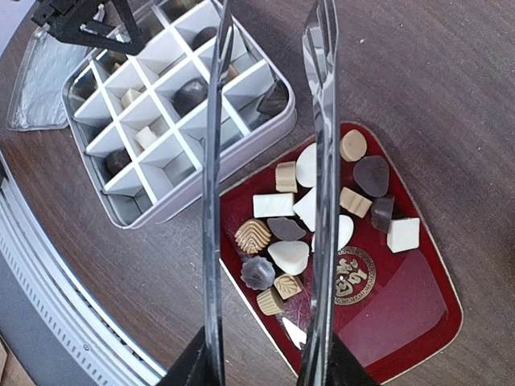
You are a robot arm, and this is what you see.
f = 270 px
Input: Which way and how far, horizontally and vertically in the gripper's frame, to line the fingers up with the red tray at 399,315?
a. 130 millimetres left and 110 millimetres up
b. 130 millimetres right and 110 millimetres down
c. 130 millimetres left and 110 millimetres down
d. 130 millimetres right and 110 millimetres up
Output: b
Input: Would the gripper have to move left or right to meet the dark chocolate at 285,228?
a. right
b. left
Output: a
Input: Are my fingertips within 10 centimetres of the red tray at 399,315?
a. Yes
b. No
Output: b
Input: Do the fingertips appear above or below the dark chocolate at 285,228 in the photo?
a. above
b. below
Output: b
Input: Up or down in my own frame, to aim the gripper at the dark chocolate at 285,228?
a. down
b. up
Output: a
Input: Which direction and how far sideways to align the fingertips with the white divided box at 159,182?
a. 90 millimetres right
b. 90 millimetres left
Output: b
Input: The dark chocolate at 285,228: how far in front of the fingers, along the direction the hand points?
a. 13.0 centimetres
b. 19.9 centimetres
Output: a
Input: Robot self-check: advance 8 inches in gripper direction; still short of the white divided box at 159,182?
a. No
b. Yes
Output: a
